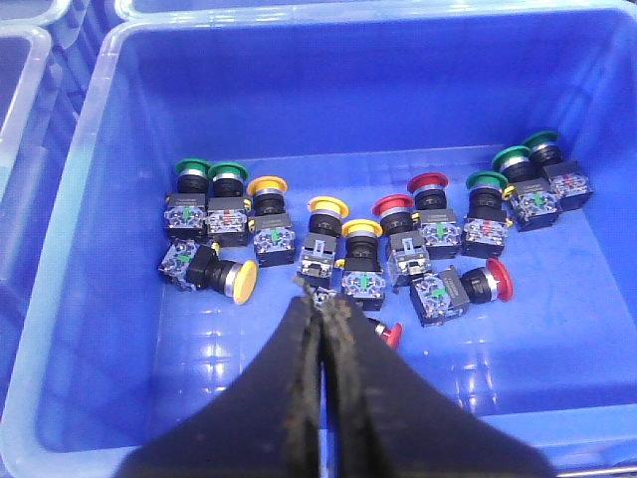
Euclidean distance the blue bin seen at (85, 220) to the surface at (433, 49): 29.8cm
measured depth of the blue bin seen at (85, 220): 28.9cm
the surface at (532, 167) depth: 47.0cm
